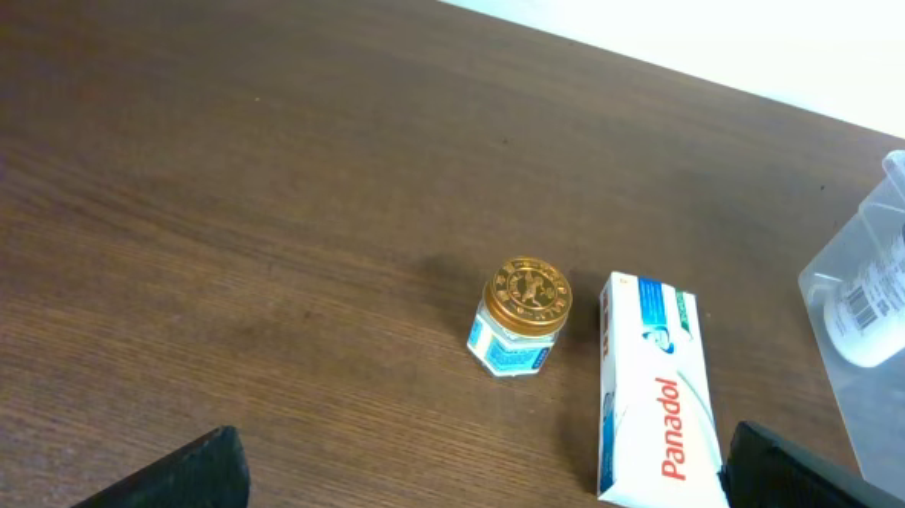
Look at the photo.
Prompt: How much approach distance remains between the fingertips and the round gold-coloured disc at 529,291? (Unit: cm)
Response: 12.8 cm

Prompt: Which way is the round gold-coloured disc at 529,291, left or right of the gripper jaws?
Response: Right

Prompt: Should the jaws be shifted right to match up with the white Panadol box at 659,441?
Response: Yes

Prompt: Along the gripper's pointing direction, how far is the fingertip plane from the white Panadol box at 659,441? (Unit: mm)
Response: 92 mm

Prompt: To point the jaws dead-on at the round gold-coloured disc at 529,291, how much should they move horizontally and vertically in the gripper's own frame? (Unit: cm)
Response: Right by 1.7 cm and down by 3.3 cm

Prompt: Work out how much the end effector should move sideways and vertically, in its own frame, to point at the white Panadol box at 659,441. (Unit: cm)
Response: Right by 7.3 cm and down by 8.8 cm

